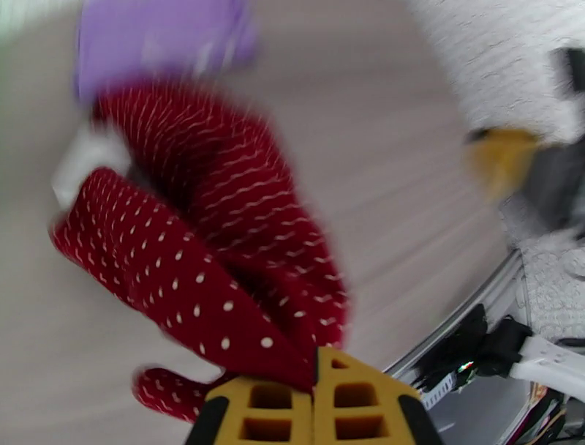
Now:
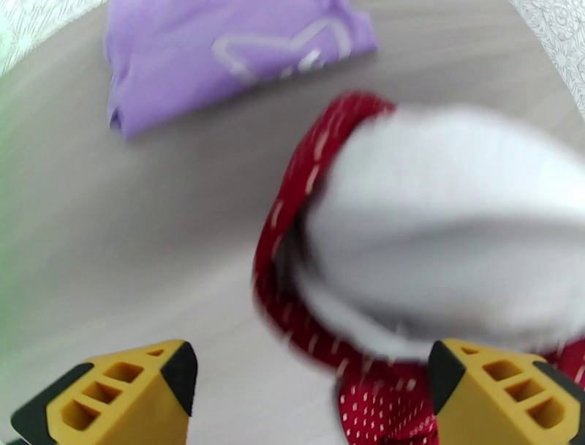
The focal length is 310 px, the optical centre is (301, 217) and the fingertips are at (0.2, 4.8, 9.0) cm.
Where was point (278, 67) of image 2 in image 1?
[179, 65]
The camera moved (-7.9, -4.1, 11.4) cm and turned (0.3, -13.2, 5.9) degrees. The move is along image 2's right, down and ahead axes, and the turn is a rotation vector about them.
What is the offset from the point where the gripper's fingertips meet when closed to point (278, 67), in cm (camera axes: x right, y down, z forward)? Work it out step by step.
In image 1: (179, 65)
Lens distortion: too large to triangulate
Estimated depth: about 22.4 cm
Right of the camera: about -1.8 cm
Down from the camera: about -11.9 cm
From the fingertips = (right, down, depth) - fingertips = (-1.8, -11.9, 22.4) - (0.2, 4.8, 9.0) = (-2.0, -16.7, 13.4) cm
Is that point where the fingertips would close? no
